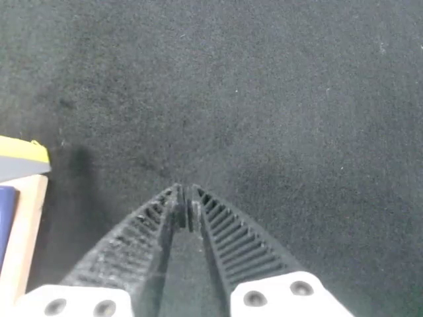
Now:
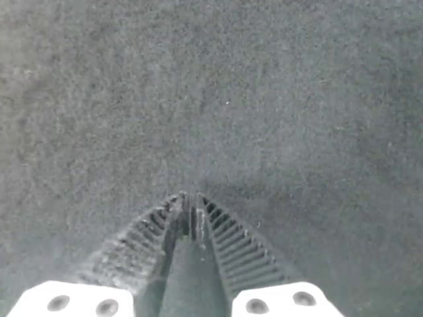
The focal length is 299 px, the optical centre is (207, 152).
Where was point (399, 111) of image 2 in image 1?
out of view
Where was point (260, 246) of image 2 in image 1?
moved
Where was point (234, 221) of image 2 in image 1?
moved
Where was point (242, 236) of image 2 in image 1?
moved
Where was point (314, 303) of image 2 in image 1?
on the gripper
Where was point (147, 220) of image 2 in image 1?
moved
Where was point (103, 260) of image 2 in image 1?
moved
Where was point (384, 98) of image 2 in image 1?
out of view
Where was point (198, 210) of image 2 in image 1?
moved
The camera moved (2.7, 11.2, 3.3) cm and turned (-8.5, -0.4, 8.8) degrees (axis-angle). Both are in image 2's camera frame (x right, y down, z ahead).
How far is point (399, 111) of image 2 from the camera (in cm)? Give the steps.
Same point in image 1: out of view, so can't triangulate
Depth by eye ≈ 13.4 cm
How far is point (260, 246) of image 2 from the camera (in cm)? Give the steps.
Same point in image 1: it moved, so can't triangulate
Depth by eye ≈ 9.8 cm
